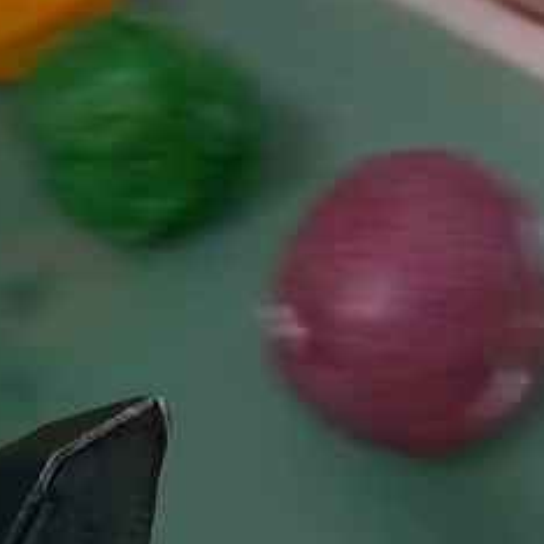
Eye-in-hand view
Question: Judging by the image, how wide do you think the magenta ball is? A rough figure will do.
Answer: 2 inches

Question: How far into the scene is the magenta ball, counting from the camera? A rough figure will do.
Answer: 7 inches

